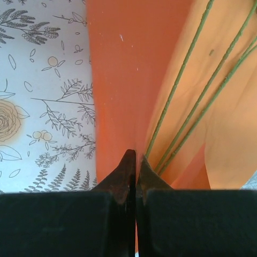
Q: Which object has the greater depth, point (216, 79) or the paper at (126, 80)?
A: point (216, 79)
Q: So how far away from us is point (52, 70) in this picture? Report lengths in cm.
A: 20.9 centimeters
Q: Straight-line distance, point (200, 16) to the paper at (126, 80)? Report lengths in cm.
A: 13.8 centimeters
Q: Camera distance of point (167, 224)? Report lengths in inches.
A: 1.2 inches
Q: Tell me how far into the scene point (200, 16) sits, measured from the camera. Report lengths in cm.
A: 27.0 centimeters
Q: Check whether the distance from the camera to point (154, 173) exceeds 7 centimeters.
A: yep
